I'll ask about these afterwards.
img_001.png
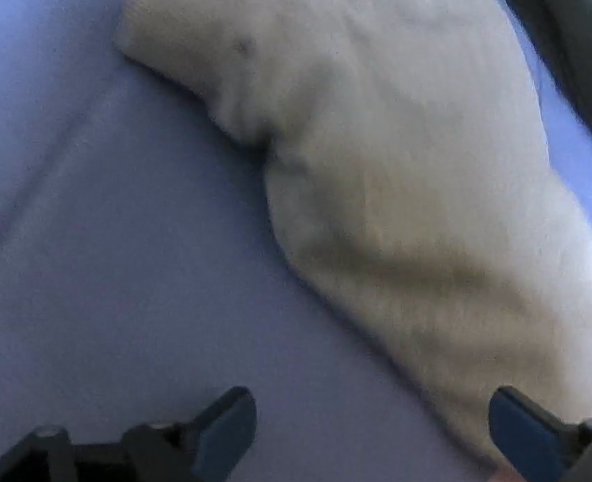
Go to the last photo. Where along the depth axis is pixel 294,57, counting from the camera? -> About 15.9 centimetres.
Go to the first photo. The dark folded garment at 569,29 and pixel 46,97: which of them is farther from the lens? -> The dark folded garment at 569,29.
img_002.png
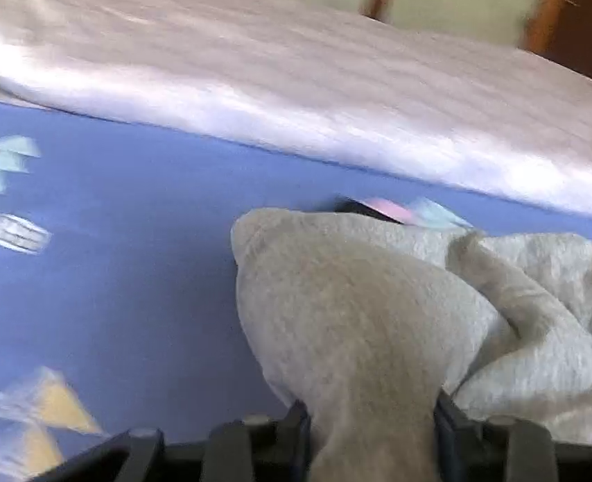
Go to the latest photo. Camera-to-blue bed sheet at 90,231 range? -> About 49.6 centimetres.
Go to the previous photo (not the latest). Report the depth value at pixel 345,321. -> About 19.4 centimetres.
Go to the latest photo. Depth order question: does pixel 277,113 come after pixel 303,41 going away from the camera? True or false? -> False.
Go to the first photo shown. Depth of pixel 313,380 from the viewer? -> About 17.7 centimetres.
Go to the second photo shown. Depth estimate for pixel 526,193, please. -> About 76.7 centimetres.
